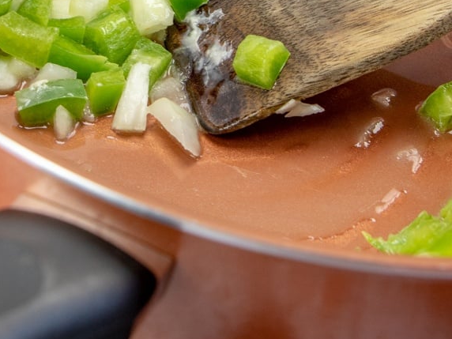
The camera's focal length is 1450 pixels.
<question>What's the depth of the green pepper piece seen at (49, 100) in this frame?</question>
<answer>about 0.343 m</answer>
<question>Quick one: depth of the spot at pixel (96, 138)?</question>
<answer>about 0.350 m</answer>
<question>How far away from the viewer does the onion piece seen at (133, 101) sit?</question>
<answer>about 0.351 m</answer>
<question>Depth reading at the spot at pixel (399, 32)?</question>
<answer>about 0.350 m</answer>
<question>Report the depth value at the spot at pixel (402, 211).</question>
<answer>about 0.346 m</answer>
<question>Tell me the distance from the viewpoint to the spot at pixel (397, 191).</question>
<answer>about 0.350 m</answer>
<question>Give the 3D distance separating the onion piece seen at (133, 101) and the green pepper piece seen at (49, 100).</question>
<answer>about 0.022 m</answer>
